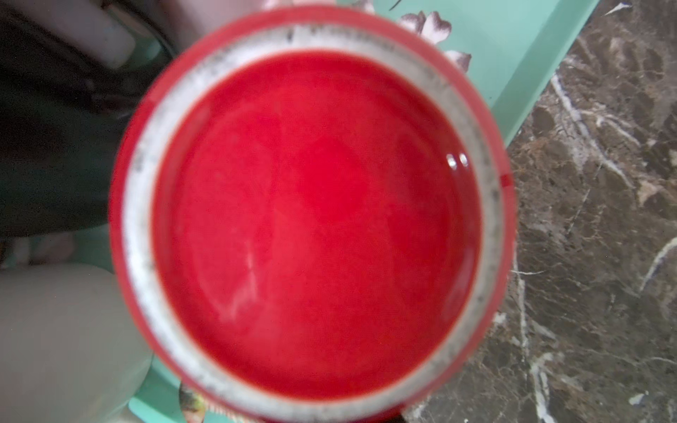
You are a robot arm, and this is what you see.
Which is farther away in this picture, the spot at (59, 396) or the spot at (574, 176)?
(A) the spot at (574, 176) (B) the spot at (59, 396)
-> (A) the spot at (574, 176)
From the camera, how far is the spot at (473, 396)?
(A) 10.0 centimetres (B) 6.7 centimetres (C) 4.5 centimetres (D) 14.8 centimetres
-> (D) 14.8 centimetres
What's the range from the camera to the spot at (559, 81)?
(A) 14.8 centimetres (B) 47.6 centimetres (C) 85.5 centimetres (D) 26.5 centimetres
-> (A) 14.8 centimetres
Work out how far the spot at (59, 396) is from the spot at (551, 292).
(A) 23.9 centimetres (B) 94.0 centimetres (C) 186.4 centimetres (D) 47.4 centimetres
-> (A) 23.9 centimetres
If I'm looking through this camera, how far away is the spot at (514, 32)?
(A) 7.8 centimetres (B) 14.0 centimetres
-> (B) 14.0 centimetres
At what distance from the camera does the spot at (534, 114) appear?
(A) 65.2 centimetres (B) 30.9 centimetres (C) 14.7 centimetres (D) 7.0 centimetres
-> (C) 14.7 centimetres
